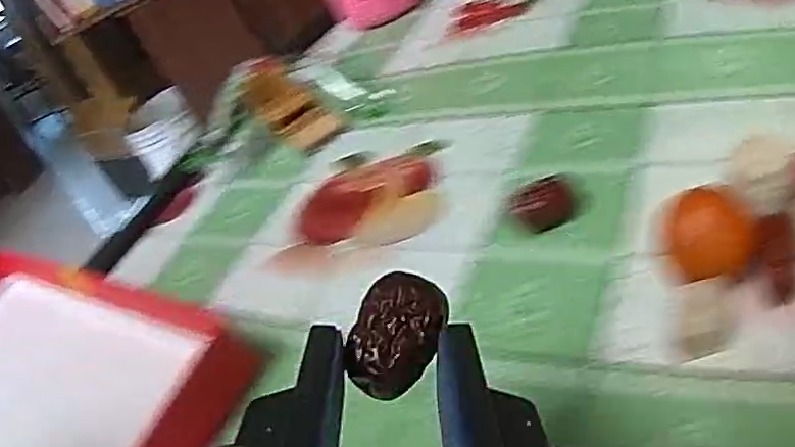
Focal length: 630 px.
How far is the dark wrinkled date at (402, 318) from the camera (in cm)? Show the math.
Actual size ~ 2.6 cm
Edge pixels: (369, 396), (420, 276)
Size in the image = sqrt((420 - 369)**2 + (396 - 276)**2) = 130 px
Depth = focal length * actual size / size in the image = 630 * 2.6 / 130 = 12.6 cm
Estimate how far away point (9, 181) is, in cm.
325.3
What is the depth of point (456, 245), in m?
0.257
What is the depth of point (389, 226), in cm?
28.6
